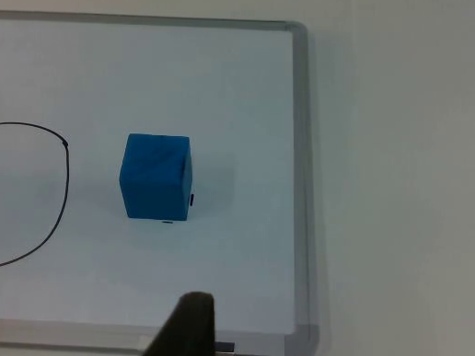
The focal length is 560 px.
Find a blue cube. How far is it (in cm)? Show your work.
Position in the image: (156, 176)
Edges: (154, 219), (158, 136)
Size in the image = sqrt((158 - 154)^2 + (219 - 136)^2) = 83 px
Real size ≈ 6.9 cm
Depth = focal length * real size / size in the image = 560 * 6.9 / 83 = 46.6 cm
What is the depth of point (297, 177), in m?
0.494
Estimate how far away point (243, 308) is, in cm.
41.2
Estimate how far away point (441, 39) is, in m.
0.627
